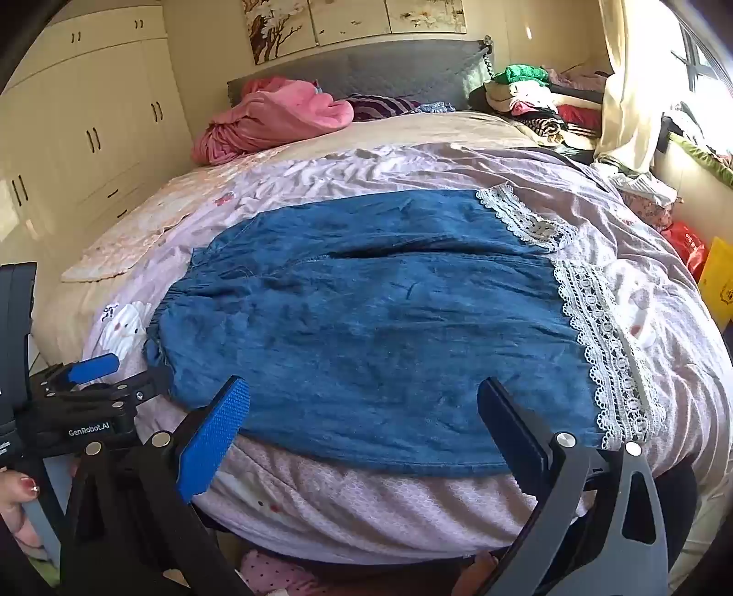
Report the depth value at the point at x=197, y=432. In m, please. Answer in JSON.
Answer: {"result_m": 0.068}
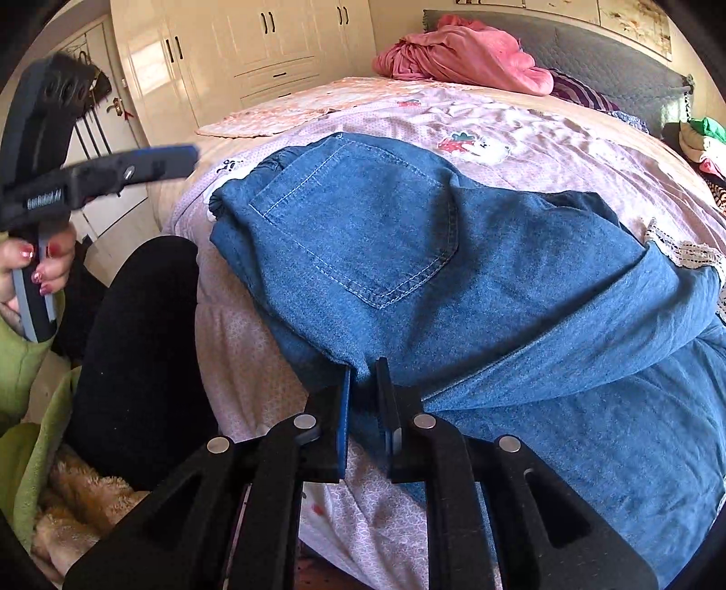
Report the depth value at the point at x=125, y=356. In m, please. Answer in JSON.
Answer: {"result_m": 0.172}
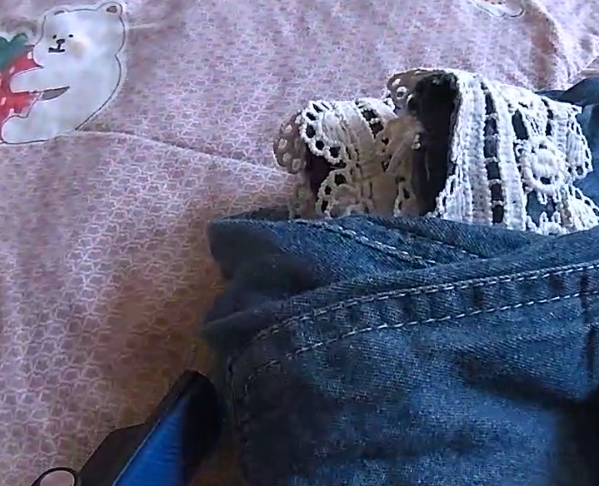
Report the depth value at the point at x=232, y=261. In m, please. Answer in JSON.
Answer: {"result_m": 0.108}
